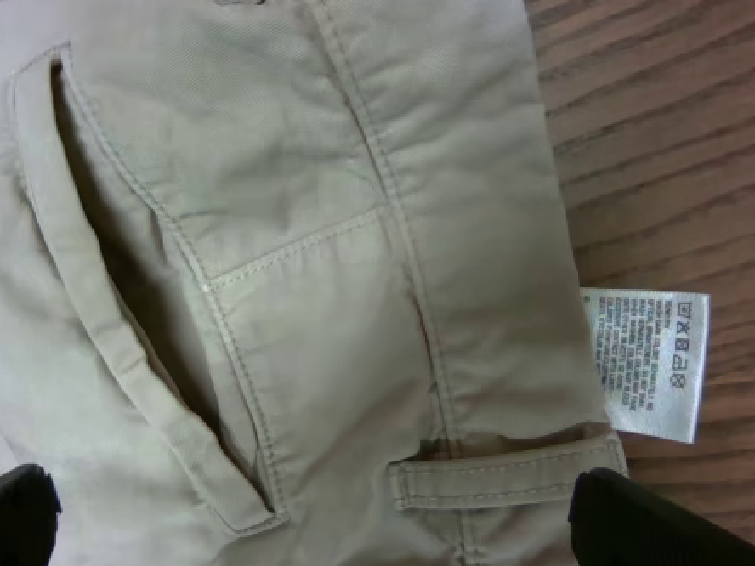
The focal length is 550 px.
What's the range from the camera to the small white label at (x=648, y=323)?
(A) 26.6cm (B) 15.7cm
B
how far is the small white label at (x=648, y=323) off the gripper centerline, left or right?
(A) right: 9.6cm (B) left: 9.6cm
A
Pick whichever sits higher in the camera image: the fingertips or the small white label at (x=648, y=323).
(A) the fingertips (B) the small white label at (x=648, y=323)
B
